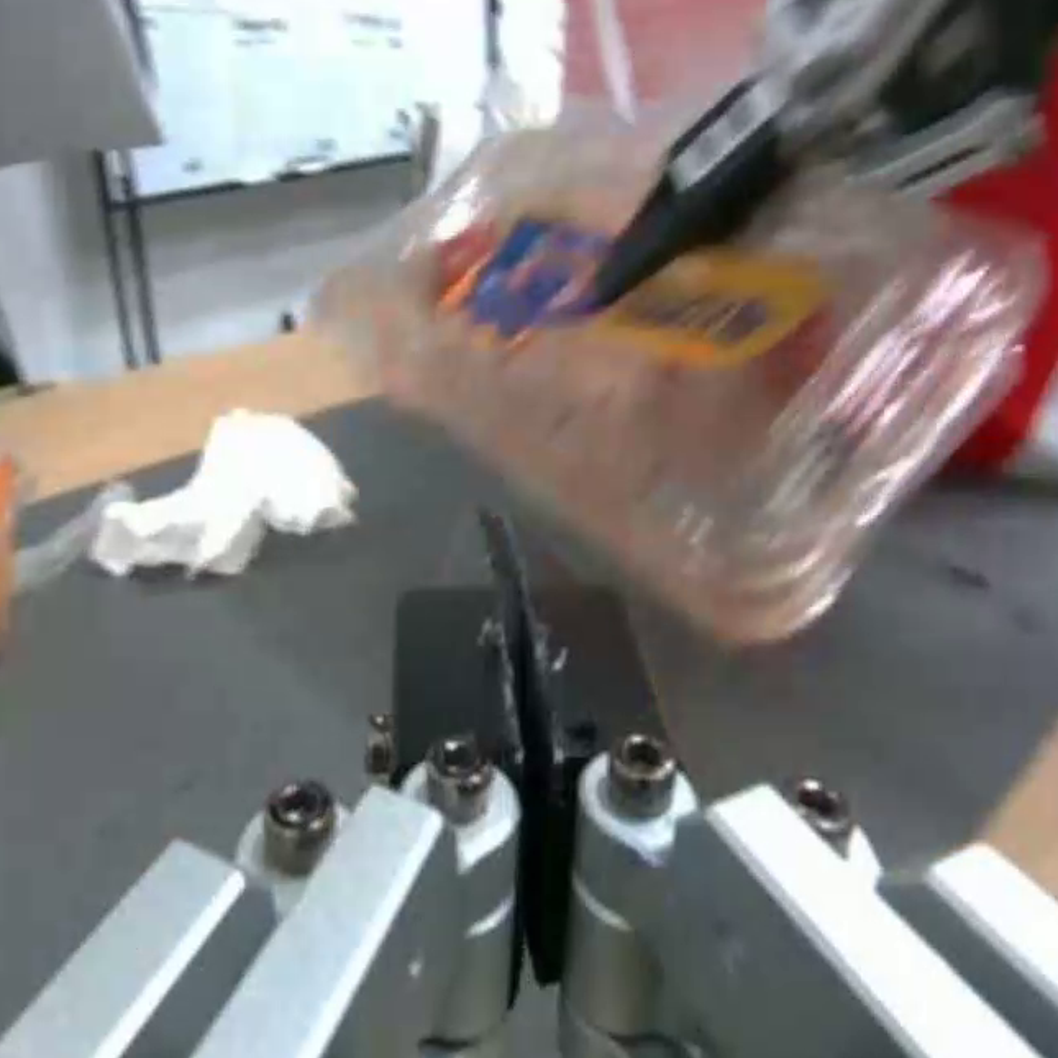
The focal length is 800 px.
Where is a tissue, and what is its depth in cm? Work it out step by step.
Location: (222, 496)
Edge pixels: (89, 557), (330, 449)
Size in pixels = √((330 - 89)² + (557 - 449)²) = 264 px
Actual size ≈ 10.8 cm
Distance from the camera = focal length · actual size / size in pixels = 800 · 10.8 / 264 = 32.7 cm
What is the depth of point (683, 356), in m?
0.22
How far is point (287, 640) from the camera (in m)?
0.28
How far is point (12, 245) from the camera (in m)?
2.50
